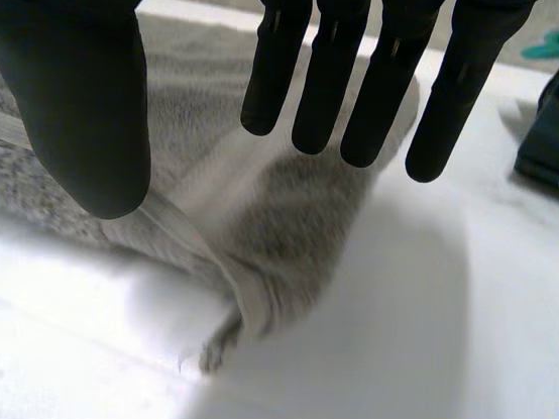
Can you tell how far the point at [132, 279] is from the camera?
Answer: 16 centimeters
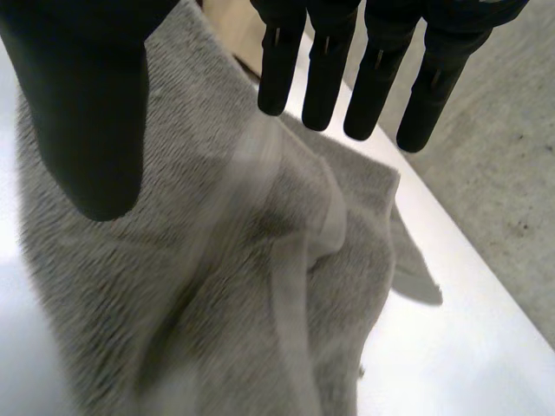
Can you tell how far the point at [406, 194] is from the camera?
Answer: 50 centimeters
